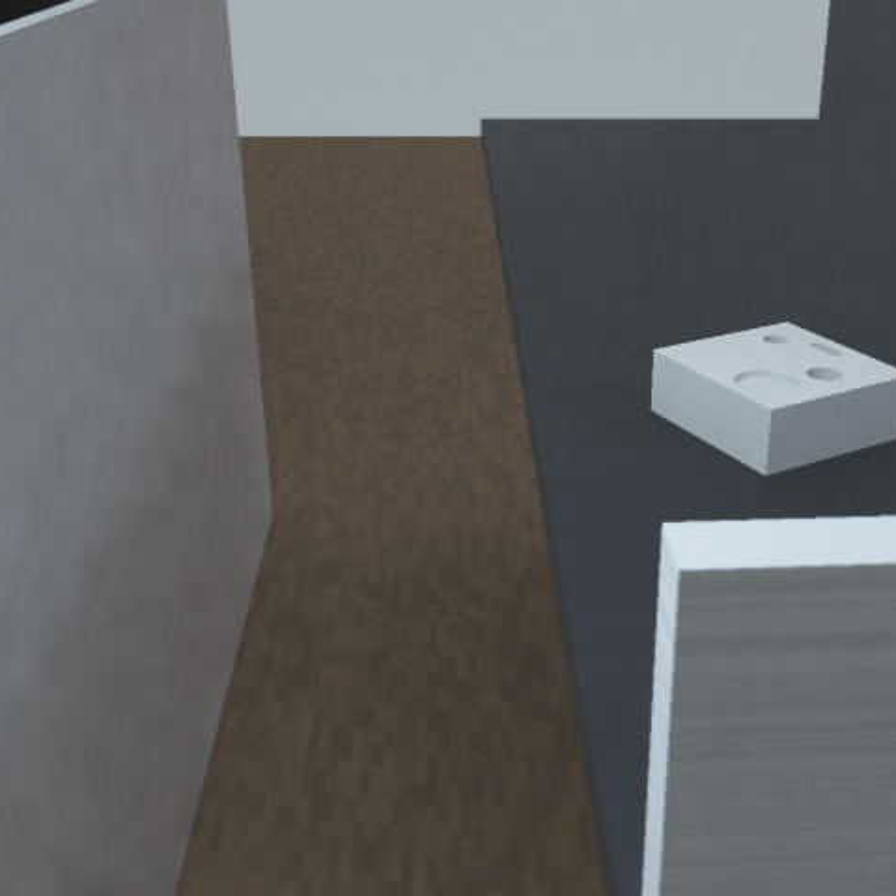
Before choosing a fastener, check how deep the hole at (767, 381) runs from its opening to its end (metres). 0.004 meters
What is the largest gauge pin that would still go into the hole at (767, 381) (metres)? 0.040 meters
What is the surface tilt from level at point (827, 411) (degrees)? 90°
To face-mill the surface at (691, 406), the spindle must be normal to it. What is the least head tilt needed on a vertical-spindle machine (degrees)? 90°
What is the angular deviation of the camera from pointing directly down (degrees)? 66°
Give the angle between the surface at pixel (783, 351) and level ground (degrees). 5°
